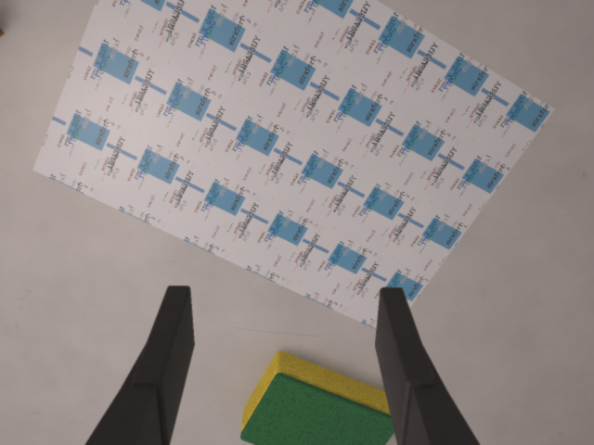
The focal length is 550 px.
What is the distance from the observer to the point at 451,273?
42.7 centimetres

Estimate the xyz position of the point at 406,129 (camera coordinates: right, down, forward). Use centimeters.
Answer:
(7.6, -6.4, 38.1)

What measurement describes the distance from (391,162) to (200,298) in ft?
0.589

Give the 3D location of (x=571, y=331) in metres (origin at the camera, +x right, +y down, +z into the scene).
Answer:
(0.224, 0.089, 0.451)

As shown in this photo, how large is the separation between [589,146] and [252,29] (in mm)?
246

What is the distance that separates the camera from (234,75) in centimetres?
36.4

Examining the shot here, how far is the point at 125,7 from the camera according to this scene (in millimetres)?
347

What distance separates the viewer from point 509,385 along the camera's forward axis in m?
0.472

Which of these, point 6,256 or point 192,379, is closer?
point 6,256

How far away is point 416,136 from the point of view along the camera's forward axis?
0.383m

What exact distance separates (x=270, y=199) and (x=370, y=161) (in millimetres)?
77

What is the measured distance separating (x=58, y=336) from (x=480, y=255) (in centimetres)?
33.9

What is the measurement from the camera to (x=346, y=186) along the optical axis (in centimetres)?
39.7

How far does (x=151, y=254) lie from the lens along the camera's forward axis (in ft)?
1.366

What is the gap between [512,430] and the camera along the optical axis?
493 mm

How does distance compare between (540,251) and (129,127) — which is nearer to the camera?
(129,127)

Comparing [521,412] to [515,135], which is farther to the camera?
[521,412]
